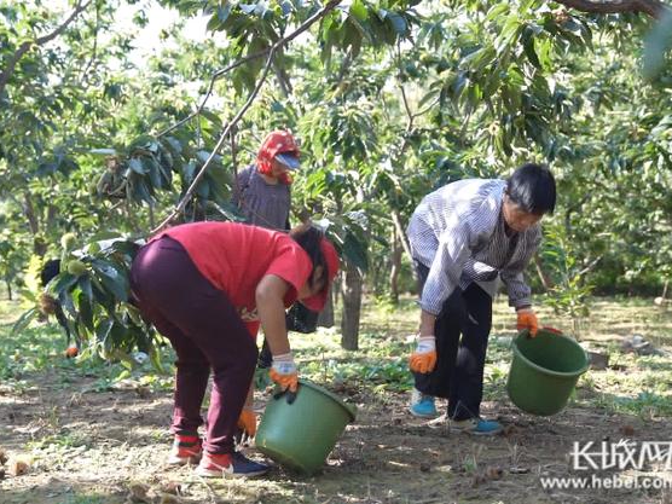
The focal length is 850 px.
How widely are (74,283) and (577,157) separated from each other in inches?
185

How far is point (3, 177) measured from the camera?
8.55 meters

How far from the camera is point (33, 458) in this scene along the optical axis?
134 inches

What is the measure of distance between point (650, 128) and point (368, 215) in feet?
13.9

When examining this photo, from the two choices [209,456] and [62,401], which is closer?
[209,456]

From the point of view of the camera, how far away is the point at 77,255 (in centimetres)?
309

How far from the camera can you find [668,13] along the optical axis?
134 inches

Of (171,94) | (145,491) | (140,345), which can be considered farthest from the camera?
(171,94)

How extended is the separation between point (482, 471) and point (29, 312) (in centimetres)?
178

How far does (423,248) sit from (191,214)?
109 centimetres

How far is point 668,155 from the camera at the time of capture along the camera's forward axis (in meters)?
6.40

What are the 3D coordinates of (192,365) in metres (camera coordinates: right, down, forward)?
(-0.56, 0.45, 3.32)

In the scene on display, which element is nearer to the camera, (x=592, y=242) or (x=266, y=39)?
(x=266, y=39)

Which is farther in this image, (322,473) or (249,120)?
(249,120)

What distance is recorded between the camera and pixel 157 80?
32.3 ft

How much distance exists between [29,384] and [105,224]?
5.71 ft

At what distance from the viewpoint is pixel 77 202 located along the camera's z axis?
9397 millimetres

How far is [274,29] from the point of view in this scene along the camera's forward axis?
3768mm

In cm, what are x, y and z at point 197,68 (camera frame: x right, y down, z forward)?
(-188, -250, 1151)

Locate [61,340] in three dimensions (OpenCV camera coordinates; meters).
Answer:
(-3.00, 0.96, 9.22)

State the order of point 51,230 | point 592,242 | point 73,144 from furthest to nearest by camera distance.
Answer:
point 592,242
point 51,230
point 73,144

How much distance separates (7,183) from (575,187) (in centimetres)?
602

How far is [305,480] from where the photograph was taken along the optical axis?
3102 millimetres
